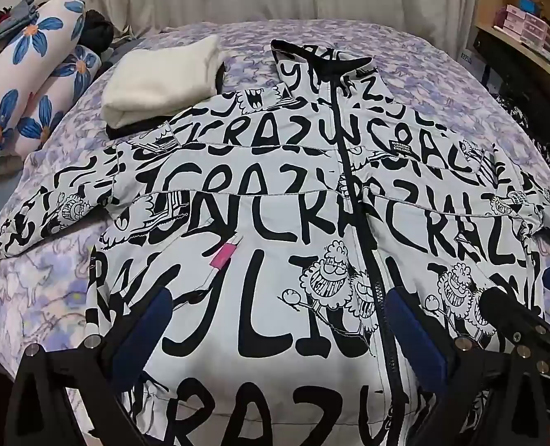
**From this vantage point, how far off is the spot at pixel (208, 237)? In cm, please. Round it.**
29 cm

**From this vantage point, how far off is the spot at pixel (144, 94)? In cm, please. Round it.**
43 cm

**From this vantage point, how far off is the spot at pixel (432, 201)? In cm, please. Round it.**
31 cm

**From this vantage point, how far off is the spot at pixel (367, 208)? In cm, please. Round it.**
31 cm

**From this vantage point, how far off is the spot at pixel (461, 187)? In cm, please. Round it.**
33 cm

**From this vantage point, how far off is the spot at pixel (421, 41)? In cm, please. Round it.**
85 cm

